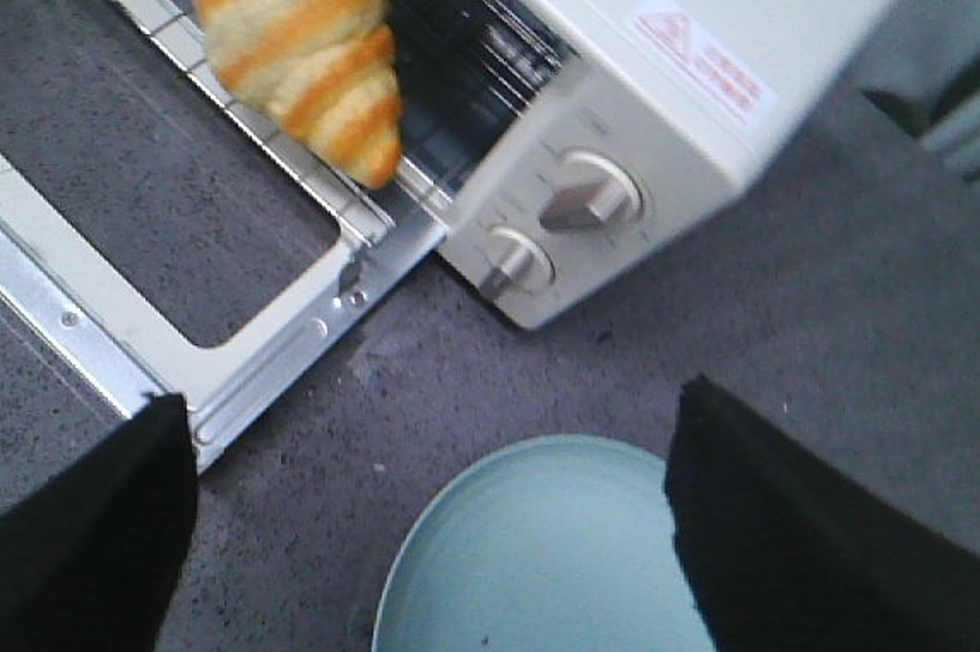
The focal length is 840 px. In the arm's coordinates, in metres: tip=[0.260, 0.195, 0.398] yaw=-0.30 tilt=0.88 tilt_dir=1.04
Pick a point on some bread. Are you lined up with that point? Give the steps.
Bread: pixel (298, 36)
Spot straight below the gripper: (275, 601)
Gap right in the picture ≈ -0.015 m (measured parallel to the ground, though from here the point appears right of the landing spot)
Gap up in the picture ≈ 0.194 m
Picture right, in the arm's axes = (cos(yaw), sin(yaw)) = (cos(-0.30), sin(-0.30)) = (0.955, -0.296)
Picture up, in the arm's axes = (-sin(yaw), cos(yaw)) = (0.296, 0.955)
Move = gap right × picture right + gap up × picture up = -0.015 × (0.955, -0.296) + 0.194 × (0.296, 0.955) = (0.043, 0.190) m
Target = tip + move = (0.260, 0.195) + (0.043, 0.190) = (0.303, 0.385) m
Distance to move = √(0.043² + 0.190²) = 0.195 m
Lined up (within 0.02 m)? 0.195 ≥ 0.02, so no
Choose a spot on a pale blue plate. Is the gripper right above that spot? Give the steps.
Pale blue plate: pixel (543, 550)
Spot straight below the gripper: (275, 601)
Gap right in the picture ≈ 0.121 m
Gap up in the picture ≈ 0.021 m
Picture right, in the arm's axes = (cos(yaw), sin(yaw)) = (cos(-0.30), sin(-0.30)) = (0.955, -0.296)
Picture up, in the arm's axes = (-sin(yaw), cos(yaw)) = (0.296, 0.955)
Move = gap right × picture right + gap up × picture up = 0.121 × (0.955, -0.296) + 0.021 × (0.296, 0.955) = (0.122, -0.016) m
Target = tip + move = (0.260, 0.195) + (0.122, -0.016) = (0.382, 0.179) m
Distance to move = √(0.122² + (-0.016)²) = 0.123 m
Lined up (within 0.02 m)? 0.123 ≥ 0.02, so no
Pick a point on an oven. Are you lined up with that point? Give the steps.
Oven: pixel (627, 11)
Spot straight below the gripper: (275, 601)
Gap right in the picture ≈ 0.084 m
Gap up in the picture ≈ 0.161 m
Picture right, in the arm's axes = (cos(yaw), sin(yaw)) = (cos(-0.30), sin(-0.30)) = (0.955, -0.296)
Picture up, in the arm's axes = (-sin(yaw), cos(yaw)) = (0.296, 0.955)
Move = gap right × picture right + gap up × picture up = 0.084 × (0.955, -0.296) + 0.161 × (0.296, 0.955) = (0.128, 0.129) m
Target = tip + move = (0.260, 0.195) + (0.128, 0.129) = (0.388, 0.324) m
Distance to move = √(0.128² + 0.129²) = 0.182 m
Lined up (within 0.02 m)? 0.182 ≥ 0.02, so no
